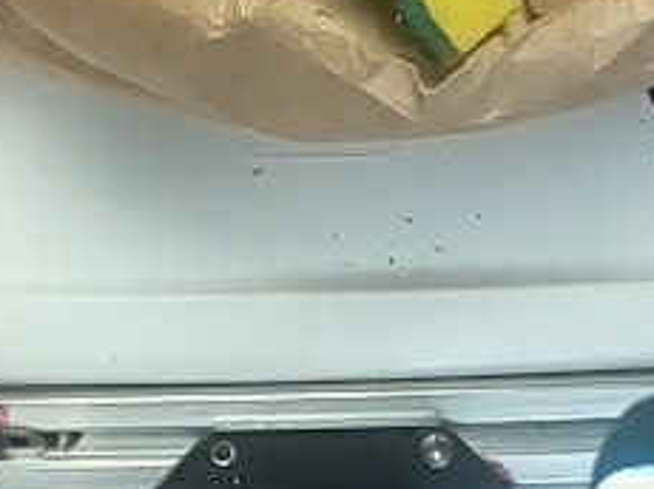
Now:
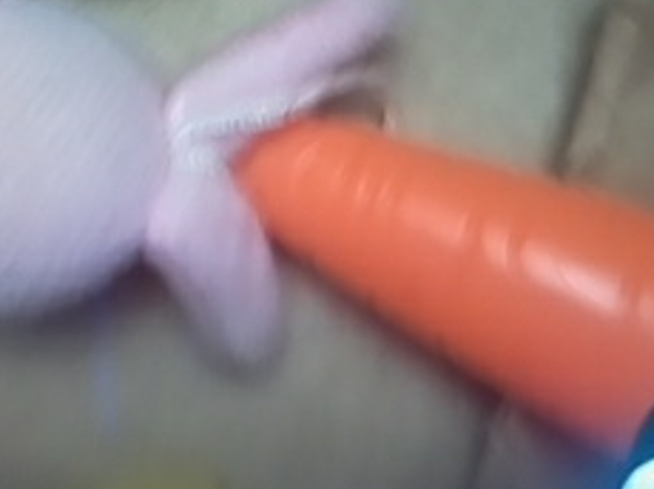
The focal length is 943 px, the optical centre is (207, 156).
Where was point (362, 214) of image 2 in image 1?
out of view
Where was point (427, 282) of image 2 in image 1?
out of view
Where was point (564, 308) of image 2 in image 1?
out of view
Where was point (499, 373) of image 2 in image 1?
out of view
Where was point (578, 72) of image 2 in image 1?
out of view
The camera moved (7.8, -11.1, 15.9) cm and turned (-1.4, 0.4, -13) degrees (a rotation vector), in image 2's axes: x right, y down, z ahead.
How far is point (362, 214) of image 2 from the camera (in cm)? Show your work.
Match in image 1: out of view, so can't triangulate
Estimated depth ≈ 11.0 cm
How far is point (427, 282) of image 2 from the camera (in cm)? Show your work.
Match in image 1: out of view, so can't triangulate
Estimated depth ≈ 10.8 cm
